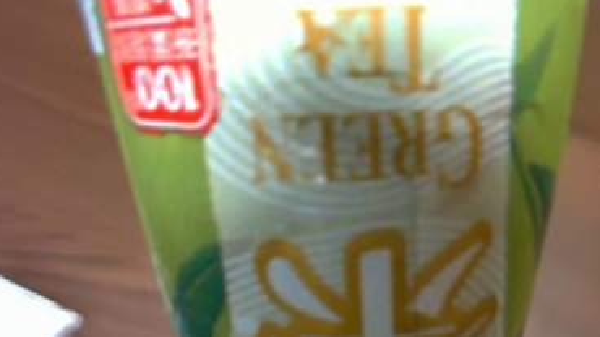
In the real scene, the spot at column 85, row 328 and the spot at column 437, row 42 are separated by seventeen inches, point to point.
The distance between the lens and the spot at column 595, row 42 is fourteen inches.
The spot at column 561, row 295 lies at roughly fifteen inches from the camera.
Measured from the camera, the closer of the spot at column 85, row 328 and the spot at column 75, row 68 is the spot at column 85, row 328.
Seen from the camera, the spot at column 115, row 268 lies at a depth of seventeen inches.
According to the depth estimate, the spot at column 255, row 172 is two inches from the camera.
